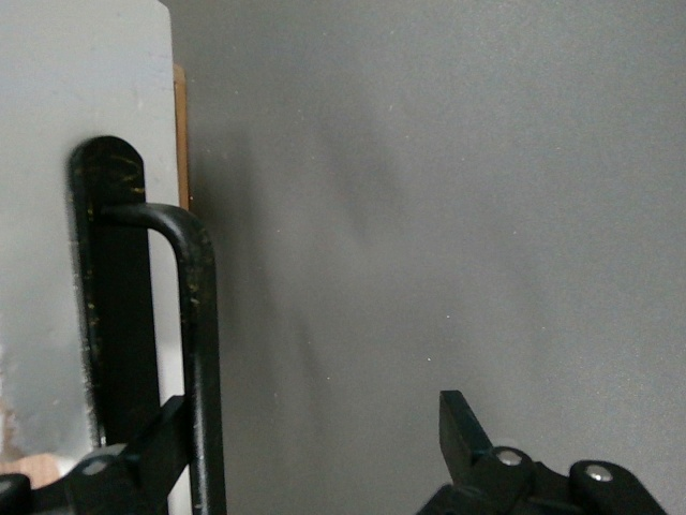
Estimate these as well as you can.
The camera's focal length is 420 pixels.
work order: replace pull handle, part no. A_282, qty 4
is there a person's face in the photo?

no, there's no face

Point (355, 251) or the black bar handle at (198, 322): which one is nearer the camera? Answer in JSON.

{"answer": "black bar handle at (198, 322)"}

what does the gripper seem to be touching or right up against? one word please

handle

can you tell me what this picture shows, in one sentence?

a close-up of a black handle on a whitish panel, with black gripper fingers at the bottom and a plain grey surface filling the rest of the view.

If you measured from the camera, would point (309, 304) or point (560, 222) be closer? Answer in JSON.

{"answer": "point (560, 222)"}

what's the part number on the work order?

A_282

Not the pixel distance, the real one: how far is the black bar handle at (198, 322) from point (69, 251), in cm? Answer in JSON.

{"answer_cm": 5.2}

